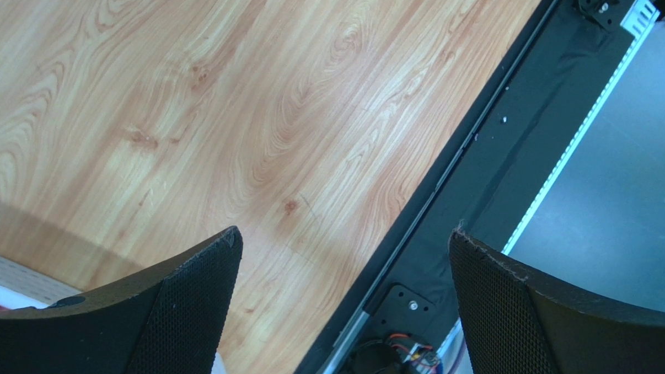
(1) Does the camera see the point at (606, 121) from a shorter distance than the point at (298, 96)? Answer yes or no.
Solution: No
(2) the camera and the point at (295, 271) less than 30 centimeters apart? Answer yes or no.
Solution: No
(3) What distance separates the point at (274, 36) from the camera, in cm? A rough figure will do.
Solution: 39 centimeters
